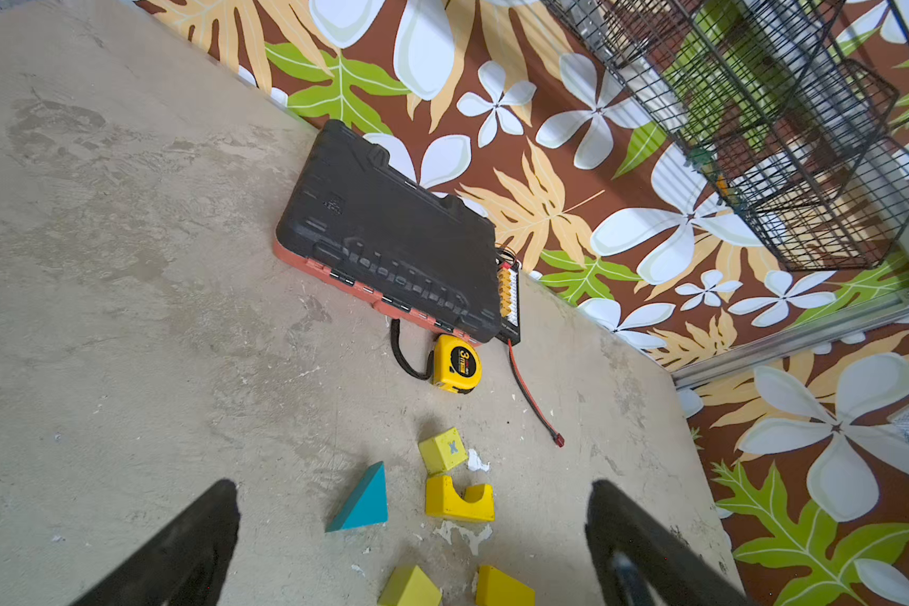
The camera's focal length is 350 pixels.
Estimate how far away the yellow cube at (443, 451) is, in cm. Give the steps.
True size ≈ 3.9 cm
Edge pixels: (424, 460), (462, 443)
Apparent size = √((462 − 424)² + (460 − 443)²) = 42 px
Depth = focal length × true size / apparent size = 350 × 3.9 / 42 = 32.5 cm
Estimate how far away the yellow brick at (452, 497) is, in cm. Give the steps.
True size ≈ 6.5 cm
Edge pixels: (426, 494), (494, 503)
Apparent size = √((494 − 426)² + (503 − 494)²) = 69 px
Depth = focal length × true size / apparent size = 350 × 6.5 / 69 = 33.0 cm
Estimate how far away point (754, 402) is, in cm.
69.8
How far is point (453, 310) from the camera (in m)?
0.387
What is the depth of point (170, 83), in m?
0.386
